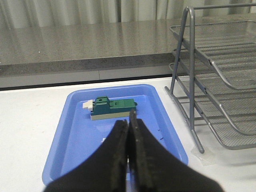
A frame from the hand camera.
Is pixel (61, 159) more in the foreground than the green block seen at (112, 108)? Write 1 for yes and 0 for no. 1
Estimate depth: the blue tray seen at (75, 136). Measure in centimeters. 47 cm
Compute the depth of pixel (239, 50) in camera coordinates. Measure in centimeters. 49 cm
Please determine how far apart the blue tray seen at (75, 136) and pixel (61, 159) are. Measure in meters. 0.08 m
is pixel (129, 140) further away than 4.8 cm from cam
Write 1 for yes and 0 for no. 1
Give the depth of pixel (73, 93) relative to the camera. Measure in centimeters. 59 cm
